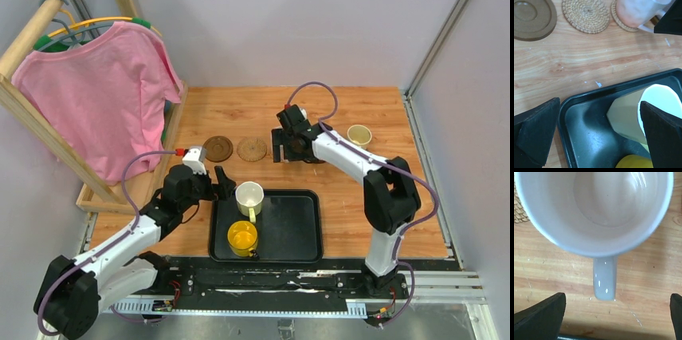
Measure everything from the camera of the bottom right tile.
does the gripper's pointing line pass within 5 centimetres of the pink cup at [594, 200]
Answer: Yes.
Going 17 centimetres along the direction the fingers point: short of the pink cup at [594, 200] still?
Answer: No.
